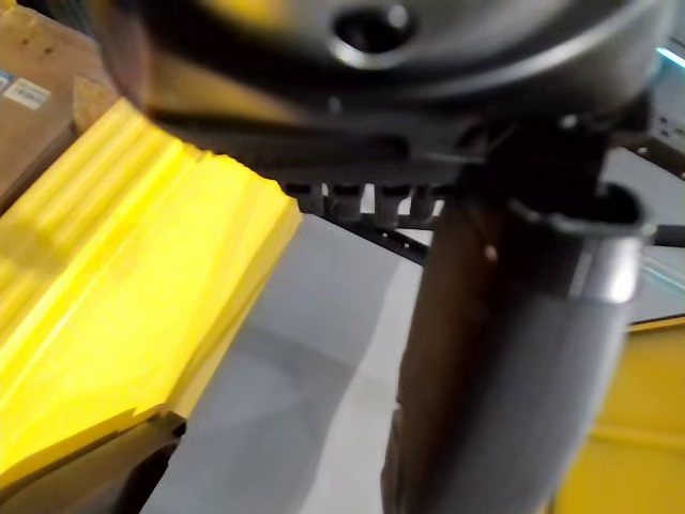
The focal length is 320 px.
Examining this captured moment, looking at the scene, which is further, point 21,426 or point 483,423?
point 21,426

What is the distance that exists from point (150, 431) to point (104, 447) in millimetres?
70

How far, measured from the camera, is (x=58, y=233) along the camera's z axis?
15.6 centimetres

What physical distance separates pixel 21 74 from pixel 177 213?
39.0 centimetres

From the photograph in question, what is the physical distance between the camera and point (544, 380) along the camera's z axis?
0.048 m

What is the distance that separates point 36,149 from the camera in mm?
360

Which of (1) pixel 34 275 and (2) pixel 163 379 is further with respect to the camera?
(2) pixel 163 379

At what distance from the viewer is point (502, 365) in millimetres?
49

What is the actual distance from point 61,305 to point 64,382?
59mm

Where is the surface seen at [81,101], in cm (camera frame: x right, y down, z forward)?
(-32.5, -20.7, 37.1)

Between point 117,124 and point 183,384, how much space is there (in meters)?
0.370

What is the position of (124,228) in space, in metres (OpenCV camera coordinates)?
(-0.129, -0.027, 0.177)

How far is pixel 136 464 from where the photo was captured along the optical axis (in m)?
0.291

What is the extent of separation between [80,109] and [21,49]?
13.2 cm

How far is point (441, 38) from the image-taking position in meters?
0.040

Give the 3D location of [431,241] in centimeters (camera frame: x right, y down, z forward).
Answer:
(1.5, -0.7, 6.4)

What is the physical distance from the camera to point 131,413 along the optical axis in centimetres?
30.9

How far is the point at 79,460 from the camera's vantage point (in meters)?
0.242

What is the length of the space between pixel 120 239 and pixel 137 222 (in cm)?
1.4

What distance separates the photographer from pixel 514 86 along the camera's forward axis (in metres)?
0.043

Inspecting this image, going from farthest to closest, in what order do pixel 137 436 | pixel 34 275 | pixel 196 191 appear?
pixel 137 436 → pixel 196 191 → pixel 34 275

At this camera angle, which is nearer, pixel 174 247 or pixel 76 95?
pixel 174 247

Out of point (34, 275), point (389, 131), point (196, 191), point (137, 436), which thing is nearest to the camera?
point (389, 131)
